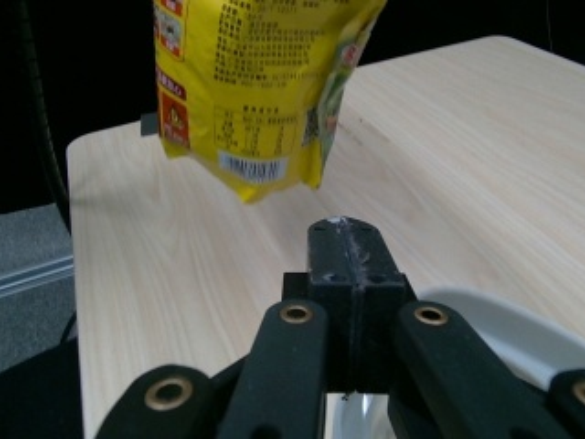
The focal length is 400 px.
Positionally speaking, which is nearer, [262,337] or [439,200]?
[262,337]

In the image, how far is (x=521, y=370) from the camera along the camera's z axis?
8.38 inches

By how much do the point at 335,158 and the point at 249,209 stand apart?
3.91 inches

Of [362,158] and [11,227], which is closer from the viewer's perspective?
[362,158]

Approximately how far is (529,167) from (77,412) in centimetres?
41.5

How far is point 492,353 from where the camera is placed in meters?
0.060

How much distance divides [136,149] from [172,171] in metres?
0.061

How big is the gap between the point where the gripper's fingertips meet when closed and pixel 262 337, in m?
0.051

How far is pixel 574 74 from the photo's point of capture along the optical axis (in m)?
0.472

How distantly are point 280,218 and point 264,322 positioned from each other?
0.799 feet

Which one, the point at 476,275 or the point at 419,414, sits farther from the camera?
the point at 476,275

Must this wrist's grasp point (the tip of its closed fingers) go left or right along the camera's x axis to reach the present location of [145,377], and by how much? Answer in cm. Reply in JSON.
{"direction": "left", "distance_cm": 3.2}

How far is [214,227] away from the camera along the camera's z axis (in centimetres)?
30.9

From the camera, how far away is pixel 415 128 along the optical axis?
39.8cm

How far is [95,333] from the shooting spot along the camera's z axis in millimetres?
244

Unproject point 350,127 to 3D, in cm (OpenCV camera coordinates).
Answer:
(5.9, -9.5, 40.7)

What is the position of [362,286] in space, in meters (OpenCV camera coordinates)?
(0.014, 0.013, 0.076)

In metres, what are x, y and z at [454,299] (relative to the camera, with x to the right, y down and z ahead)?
(0.102, 0.050, 0.249)

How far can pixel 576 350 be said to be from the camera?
219mm

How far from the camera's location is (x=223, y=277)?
0.892ft

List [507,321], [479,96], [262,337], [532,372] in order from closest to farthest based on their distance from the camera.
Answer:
[262,337] → [532,372] → [507,321] → [479,96]

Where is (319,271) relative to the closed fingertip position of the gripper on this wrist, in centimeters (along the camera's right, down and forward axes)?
(-0.5, 0.4, -3.0)

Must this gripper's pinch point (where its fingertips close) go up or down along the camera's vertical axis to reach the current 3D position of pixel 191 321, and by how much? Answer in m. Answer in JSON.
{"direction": "down", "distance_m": 0.056}

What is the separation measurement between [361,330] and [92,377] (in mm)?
203

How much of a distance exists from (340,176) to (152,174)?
0.171 m

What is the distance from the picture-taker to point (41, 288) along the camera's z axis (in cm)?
110.2

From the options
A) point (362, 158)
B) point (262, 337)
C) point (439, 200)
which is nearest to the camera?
point (262, 337)
